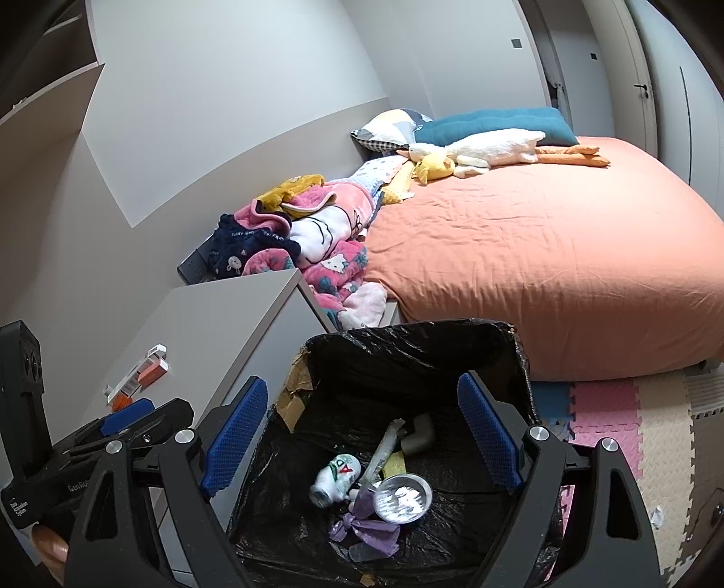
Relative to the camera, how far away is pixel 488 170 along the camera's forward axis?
1136mm

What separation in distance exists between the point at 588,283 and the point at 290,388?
720 millimetres

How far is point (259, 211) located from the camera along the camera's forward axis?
2.299 ft

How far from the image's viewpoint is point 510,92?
1.705 metres

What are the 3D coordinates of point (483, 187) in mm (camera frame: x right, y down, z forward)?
(509, -496, 1027)

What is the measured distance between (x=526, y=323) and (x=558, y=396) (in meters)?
0.342

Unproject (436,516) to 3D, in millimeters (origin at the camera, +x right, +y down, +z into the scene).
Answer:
(113, 324, 323)

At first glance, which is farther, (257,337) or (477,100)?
(477,100)

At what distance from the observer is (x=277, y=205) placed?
783 millimetres

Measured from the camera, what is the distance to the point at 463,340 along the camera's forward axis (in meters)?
0.339

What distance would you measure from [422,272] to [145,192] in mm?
835

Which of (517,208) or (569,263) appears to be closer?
(569,263)

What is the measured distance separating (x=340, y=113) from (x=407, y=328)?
5.333ft

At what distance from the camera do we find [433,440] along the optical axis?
1.362ft

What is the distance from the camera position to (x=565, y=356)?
0.645 meters

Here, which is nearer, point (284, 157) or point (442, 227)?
point (442, 227)

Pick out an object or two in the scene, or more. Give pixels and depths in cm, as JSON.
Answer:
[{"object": "round foil lid", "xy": [402, 497], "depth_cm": 33.8}, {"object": "grey table", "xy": [226, 326], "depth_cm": 37.9}, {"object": "white drink bottle", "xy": [337, 474], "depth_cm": 39.6}, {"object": "black bag", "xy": [407, 334], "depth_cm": 37.9}, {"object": "purple wrapper", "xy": [366, 527], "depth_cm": 30.7}]

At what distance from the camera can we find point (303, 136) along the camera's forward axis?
1.143m
